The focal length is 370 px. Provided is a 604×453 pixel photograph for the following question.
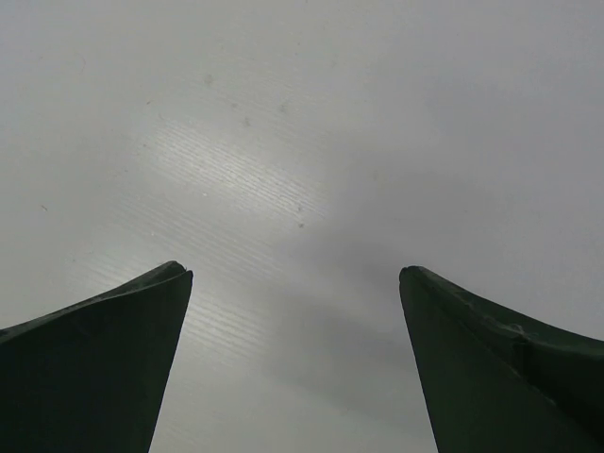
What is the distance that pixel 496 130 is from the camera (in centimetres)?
29.1

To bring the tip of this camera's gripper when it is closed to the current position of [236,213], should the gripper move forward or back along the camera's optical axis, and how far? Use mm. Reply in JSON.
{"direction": "forward", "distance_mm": 143}

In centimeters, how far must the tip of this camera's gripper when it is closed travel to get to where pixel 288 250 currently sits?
14.5

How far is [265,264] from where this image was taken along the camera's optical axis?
0.294 m

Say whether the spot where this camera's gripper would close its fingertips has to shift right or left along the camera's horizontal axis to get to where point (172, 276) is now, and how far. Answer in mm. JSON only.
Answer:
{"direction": "left", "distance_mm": 42}

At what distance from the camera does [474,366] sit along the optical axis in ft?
0.288

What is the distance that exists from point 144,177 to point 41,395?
9.78 inches

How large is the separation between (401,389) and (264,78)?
269mm

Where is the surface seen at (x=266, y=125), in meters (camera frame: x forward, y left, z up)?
(0.291, 0.026, 0.080)

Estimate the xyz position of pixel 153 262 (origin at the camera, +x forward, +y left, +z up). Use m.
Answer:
(0.294, 0.116, -0.028)

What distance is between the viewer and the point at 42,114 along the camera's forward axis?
293 millimetres

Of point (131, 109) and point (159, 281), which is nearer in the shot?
point (159, 281)

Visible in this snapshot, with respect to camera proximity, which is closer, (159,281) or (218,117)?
(159,281)

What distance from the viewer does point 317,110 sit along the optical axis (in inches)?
11.48

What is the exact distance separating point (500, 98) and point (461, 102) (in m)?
0.032

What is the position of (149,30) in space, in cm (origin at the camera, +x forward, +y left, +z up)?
(29.0, 11.8, 15.5)

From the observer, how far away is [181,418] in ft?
0.971

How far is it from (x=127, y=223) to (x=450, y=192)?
0.839ft

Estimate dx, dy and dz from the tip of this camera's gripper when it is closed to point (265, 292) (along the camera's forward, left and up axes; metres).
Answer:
(0.145, 0.025, -0.033)

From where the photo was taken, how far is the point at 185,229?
11.54 inches

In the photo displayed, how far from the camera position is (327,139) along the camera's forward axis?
29.1 cm

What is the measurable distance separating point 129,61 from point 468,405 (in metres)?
0.318

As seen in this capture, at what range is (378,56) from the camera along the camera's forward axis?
0.292 meters

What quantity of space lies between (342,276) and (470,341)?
204mm

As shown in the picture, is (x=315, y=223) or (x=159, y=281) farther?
(x=315, y=223)
